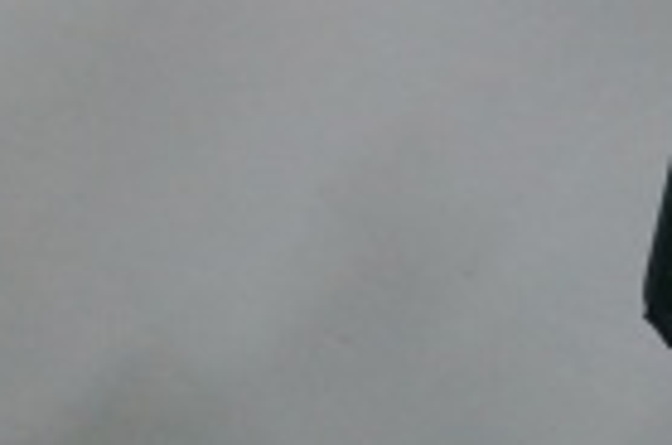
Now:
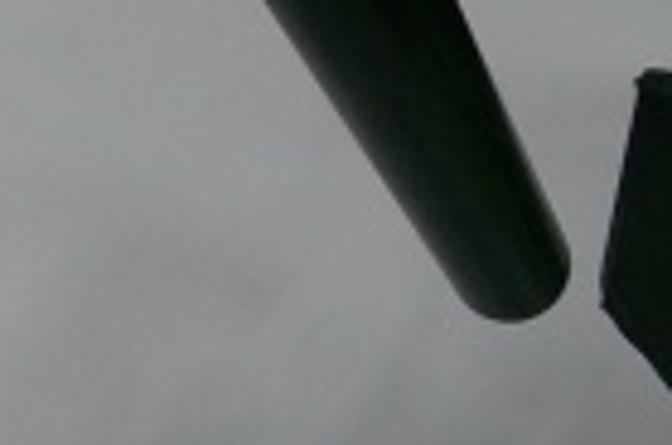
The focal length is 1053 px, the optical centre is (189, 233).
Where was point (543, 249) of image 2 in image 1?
moved
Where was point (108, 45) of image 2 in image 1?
out of view
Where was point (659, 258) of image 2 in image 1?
on the gripper
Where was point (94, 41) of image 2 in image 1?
out of view
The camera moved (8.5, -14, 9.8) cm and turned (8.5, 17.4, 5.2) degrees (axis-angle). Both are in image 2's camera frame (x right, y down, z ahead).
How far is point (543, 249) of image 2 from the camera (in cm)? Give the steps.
Match in image 1: it moved, so can't triangulate
Depth ≈ 13.2 cm
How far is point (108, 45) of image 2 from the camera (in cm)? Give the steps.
Match in image 1: out of view, so can't triangulate
Depth ≈ 26.7 cm
